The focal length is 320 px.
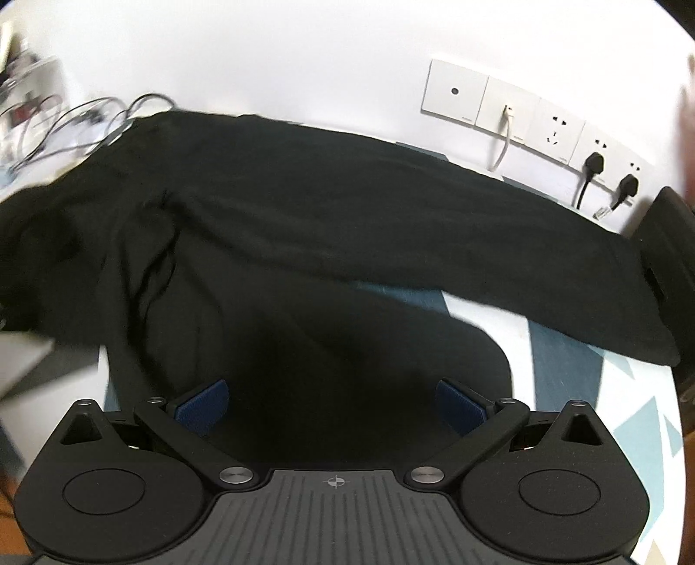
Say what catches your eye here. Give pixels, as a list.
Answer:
- white cable (509,121)

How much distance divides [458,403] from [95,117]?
849 millimetres

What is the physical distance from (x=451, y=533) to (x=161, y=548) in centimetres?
4.6

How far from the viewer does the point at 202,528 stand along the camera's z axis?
0.040 m

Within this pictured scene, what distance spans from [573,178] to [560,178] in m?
0.024

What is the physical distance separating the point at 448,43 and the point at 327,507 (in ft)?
1.603

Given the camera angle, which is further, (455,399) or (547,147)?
(547,147)

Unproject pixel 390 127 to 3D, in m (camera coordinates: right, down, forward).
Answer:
(0.090, -0.265, 0.432)

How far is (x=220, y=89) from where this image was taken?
439 millimetres

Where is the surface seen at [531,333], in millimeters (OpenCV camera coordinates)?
(204, 31, 282)

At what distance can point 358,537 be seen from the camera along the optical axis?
41mm

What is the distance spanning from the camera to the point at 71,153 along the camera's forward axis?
18.64 inches

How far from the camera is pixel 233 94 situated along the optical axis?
442mm

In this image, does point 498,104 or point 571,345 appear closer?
point 571,345

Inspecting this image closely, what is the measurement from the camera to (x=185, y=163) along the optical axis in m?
0.395

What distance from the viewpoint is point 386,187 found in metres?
0.367

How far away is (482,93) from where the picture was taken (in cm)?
34.5

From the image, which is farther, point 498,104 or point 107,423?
point 498,104
